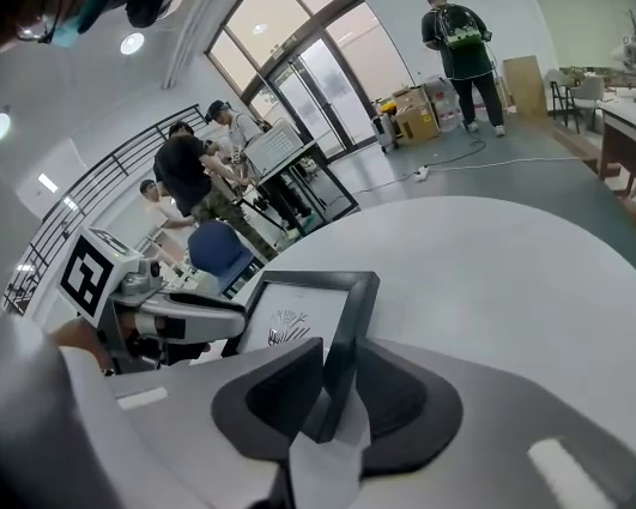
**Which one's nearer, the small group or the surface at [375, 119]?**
small group

